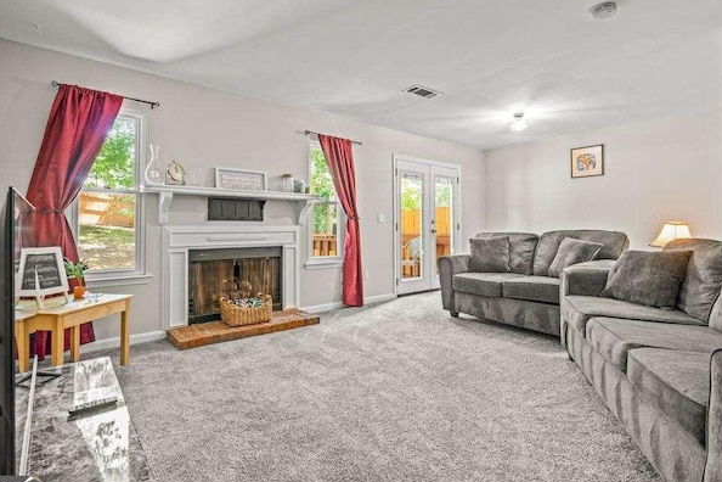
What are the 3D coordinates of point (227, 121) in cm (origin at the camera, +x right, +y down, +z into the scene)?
(-134, -120, 393)

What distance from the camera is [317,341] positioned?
3.42 metres

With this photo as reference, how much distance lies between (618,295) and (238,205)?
336 centimetres

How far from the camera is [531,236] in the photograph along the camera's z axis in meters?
4.38

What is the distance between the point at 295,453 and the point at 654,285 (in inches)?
94.9

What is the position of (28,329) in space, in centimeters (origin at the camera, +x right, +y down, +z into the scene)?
(-196, 52, 229)

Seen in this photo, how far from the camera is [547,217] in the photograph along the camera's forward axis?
6.16 metres

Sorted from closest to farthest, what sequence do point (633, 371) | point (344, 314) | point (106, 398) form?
point (106, 398) → point (633, 371) → point (344, 314)

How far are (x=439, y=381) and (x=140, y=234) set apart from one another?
2.78m

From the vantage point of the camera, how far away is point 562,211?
5998 millimetres

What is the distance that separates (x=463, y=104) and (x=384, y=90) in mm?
1000

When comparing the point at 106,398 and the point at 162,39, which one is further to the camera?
the point at 162,39

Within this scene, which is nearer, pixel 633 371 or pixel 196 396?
pixel 633 371

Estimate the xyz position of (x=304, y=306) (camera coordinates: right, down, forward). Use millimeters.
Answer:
(-656, 755, 4525)

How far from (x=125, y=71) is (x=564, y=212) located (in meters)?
5.84

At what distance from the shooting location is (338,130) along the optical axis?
4.83 metres

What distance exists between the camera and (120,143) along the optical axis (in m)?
3.37

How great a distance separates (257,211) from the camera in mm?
4088

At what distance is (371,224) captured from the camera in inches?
205

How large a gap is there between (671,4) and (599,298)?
1.94 metres

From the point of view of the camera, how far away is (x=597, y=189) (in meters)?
5.62

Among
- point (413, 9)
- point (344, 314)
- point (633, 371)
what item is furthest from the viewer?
point (344, 314)

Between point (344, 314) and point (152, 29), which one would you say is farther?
point (344, 314)
